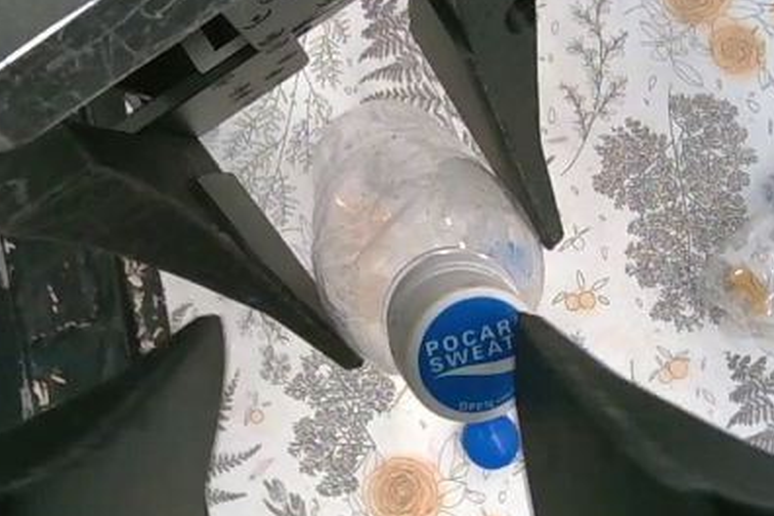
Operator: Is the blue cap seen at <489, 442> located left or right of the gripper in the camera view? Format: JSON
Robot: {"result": "right"}
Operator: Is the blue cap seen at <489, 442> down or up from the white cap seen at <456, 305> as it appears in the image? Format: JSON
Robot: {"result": "down"}
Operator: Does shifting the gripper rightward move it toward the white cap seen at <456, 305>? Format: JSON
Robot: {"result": true}
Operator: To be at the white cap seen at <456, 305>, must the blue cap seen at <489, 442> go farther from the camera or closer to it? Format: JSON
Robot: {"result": "closer"}
